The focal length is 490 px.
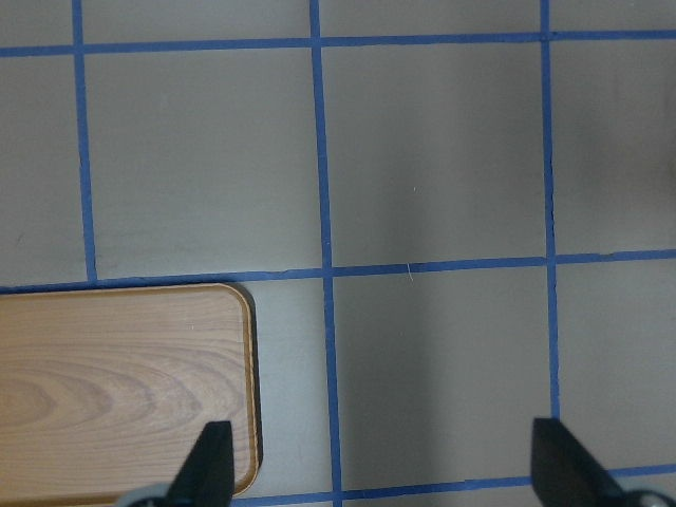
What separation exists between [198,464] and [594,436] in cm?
53.8

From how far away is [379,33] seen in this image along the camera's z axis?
51.2 cm

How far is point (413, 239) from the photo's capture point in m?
0.519

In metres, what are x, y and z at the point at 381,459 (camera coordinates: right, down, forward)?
(0.044, 0.218, 0.522)

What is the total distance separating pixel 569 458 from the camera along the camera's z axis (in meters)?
0.122

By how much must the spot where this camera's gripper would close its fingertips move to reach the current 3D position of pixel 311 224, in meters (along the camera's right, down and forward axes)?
(-0.044, -0.090, 0.353)

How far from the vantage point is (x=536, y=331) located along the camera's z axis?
0.528 metres

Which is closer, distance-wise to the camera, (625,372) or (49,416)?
(49,416)

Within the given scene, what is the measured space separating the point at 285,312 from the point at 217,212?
125 millimetres

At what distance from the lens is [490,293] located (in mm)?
524

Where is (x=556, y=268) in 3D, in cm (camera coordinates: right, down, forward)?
(23.2, 1.4, 52.7)

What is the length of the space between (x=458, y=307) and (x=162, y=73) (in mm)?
393

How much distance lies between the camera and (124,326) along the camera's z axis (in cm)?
50.3

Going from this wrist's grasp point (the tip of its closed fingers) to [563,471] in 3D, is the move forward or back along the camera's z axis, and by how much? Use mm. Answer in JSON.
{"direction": "back", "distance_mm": 35}

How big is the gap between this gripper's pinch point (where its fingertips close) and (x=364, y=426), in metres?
0.381

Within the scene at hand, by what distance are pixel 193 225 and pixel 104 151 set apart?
0.385 feet

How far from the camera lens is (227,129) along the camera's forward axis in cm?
50.6

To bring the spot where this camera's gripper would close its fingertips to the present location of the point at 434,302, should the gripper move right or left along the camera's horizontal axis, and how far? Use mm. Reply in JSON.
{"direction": "right", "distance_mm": 87}

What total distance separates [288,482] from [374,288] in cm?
22.3

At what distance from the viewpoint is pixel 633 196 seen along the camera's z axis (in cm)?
53.0

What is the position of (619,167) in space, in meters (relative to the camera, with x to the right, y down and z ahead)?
(0.301, -0.095, 0.528)

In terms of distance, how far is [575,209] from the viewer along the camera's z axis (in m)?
0.527

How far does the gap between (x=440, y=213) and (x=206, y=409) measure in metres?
0.319
